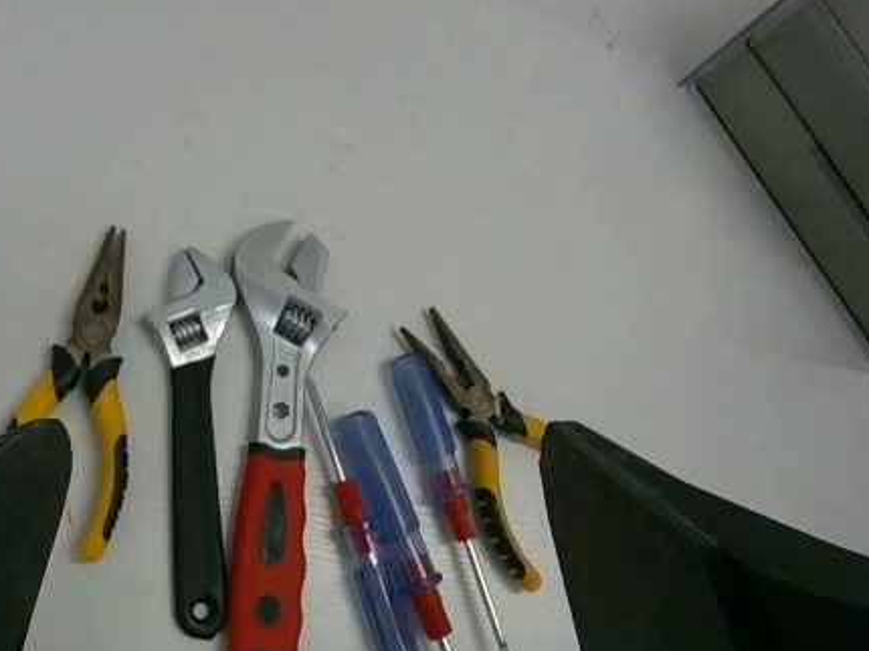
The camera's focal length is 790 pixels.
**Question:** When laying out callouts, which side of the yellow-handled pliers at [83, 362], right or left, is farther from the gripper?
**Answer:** Left.

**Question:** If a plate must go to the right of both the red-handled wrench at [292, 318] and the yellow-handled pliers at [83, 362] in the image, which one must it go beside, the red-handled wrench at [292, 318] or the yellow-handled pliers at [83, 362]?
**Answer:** The red-handled wrench.

